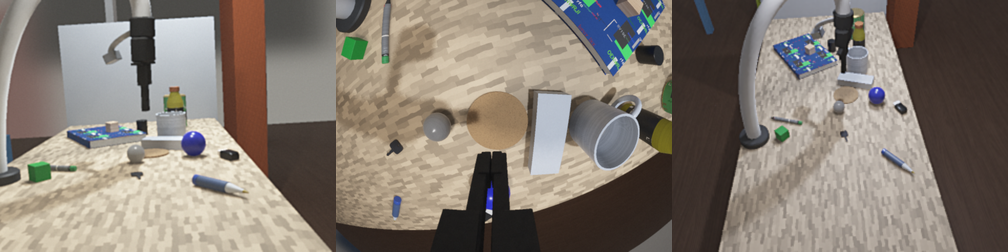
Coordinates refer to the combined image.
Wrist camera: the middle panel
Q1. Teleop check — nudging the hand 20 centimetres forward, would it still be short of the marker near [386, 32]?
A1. No.

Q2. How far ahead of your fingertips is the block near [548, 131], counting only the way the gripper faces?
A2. 8.0 centimetres.

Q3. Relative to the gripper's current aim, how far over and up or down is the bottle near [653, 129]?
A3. Right: 21.6 centimetres, then up: 1.2 centimetres.

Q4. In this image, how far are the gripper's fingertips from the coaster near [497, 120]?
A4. 10.0 centimetres.

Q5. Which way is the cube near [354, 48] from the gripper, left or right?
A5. Left.

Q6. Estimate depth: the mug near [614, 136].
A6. 21.4 centimetres.

